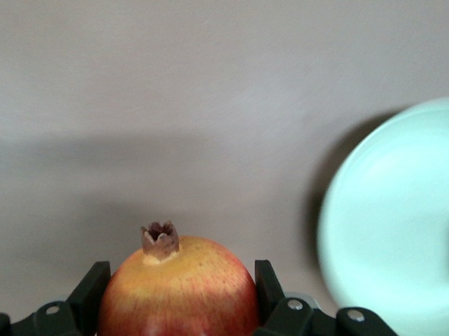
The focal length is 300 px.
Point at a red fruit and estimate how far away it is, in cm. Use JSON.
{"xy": [186, 294], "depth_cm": 11.3}
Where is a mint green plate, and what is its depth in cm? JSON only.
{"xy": [384, 224], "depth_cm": 28.1}
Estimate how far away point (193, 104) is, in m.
0.272
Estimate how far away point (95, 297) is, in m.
0.130
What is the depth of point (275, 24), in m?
0.268
